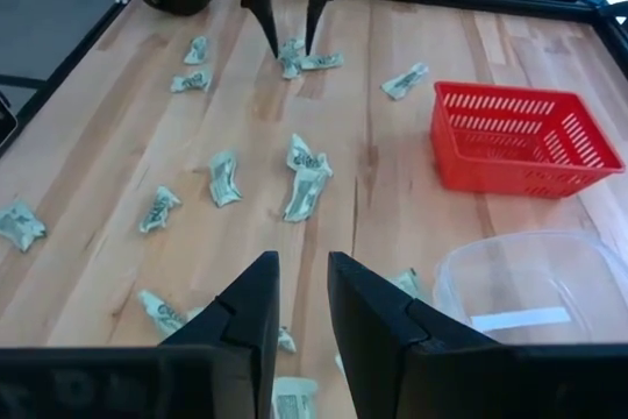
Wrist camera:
Input: Right or left: which way to slide the gripper toward the small packet near (13, 221)? Tell me briefly.
Output: From what I can see, left.
Input: Estimate the left/right move needed to align the gripper with the red basket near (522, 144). Tell me briefly.
Output: 26.6 centimetres to the right, roughly.
Input: Would the gripper still be short of the small packet near (13, 221) after advancing 9.5 centimetres in the direction it points?
Output: yes
Input: Depth of the red basket from the viewer? Tell me briefly.
Output: The camera is 42.2 centimetres from the red basket.
